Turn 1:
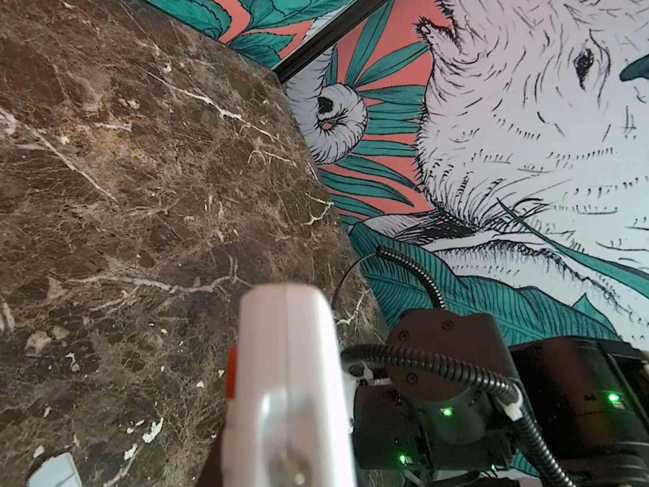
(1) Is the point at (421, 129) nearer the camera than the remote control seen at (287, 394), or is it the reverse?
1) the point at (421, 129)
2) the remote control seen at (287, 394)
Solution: 2
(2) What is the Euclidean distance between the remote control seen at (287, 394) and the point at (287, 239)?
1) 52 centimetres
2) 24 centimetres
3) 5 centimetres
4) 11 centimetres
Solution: 1
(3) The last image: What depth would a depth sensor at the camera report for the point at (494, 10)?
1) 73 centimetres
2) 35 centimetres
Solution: 1
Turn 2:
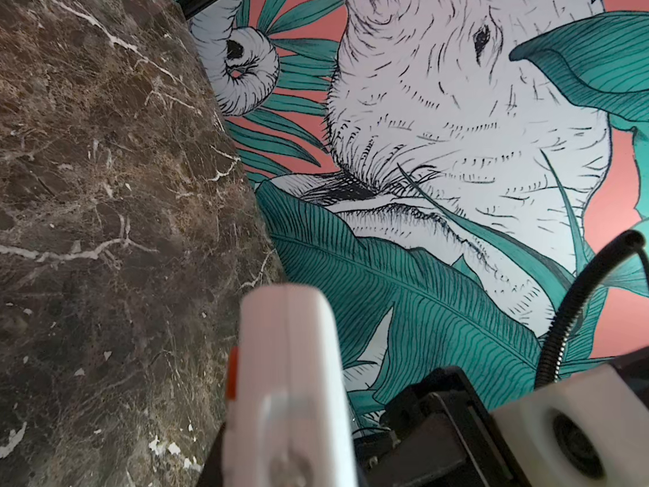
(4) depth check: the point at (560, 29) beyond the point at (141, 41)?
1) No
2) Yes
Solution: 2
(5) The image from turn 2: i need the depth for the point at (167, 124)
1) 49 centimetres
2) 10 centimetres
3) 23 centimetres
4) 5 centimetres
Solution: 1
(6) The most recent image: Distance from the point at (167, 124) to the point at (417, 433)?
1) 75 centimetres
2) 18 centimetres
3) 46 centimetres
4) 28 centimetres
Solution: 3
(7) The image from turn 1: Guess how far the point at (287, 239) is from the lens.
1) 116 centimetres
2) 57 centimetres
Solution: 2
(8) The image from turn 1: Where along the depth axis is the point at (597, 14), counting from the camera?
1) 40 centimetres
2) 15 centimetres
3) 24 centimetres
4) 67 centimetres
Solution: 4
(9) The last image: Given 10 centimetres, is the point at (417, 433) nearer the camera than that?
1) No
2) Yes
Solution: 1
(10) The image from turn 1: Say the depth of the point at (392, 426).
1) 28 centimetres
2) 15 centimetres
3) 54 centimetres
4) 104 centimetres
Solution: 1
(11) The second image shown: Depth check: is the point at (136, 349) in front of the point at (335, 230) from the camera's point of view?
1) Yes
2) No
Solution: 1
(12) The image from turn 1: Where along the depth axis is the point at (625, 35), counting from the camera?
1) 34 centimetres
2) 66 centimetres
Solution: 2
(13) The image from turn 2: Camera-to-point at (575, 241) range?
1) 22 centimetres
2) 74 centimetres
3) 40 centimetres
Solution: 2
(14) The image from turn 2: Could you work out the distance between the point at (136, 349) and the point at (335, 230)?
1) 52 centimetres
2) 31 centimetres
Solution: 1
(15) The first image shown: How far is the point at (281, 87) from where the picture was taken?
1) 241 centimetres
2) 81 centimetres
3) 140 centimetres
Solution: 2
